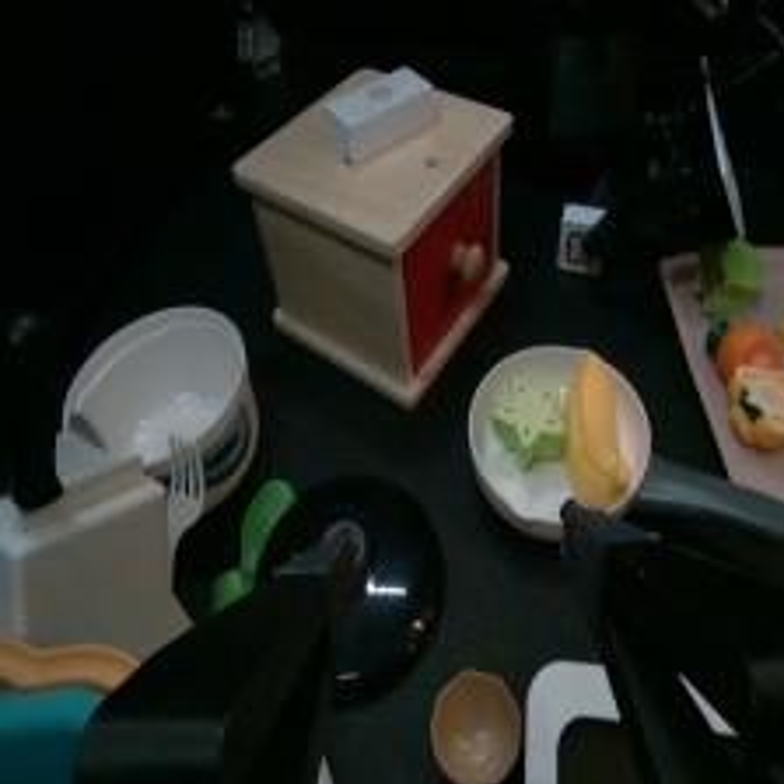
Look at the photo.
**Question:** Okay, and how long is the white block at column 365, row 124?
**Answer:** 76 millimetres

